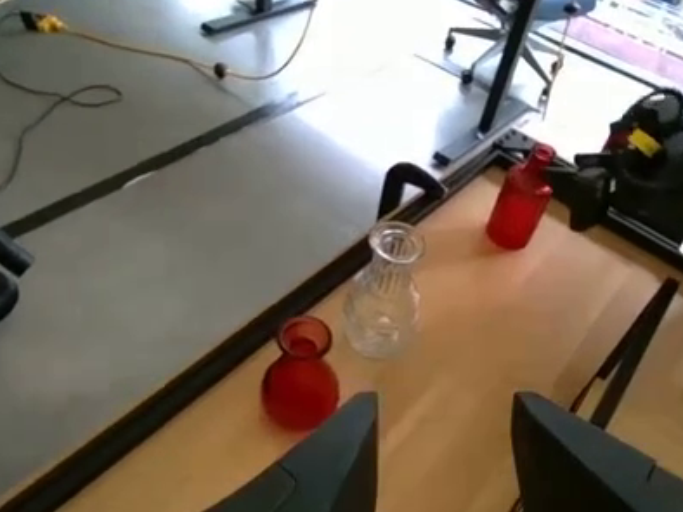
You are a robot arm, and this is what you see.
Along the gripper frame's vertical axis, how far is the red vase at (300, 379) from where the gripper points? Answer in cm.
down 14.9 cm

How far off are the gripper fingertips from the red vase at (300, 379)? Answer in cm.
36.0 cm

